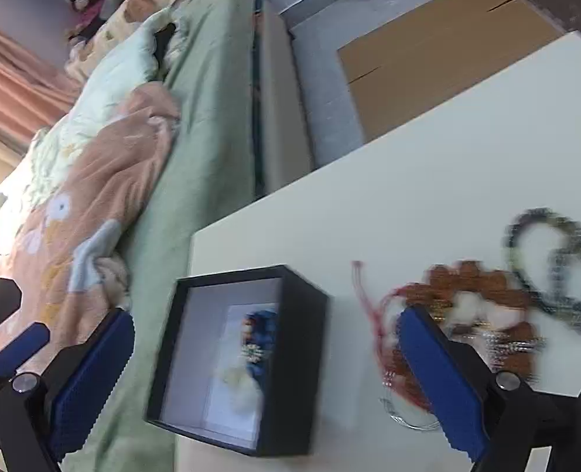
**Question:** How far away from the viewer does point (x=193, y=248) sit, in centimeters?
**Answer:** 39.1

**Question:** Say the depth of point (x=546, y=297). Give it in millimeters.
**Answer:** 167

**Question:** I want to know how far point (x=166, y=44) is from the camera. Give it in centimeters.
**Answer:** 83.9

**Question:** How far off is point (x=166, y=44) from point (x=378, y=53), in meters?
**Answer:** 0.697

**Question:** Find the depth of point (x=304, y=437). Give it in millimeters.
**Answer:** 212

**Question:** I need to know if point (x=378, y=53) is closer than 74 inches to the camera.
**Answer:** yes

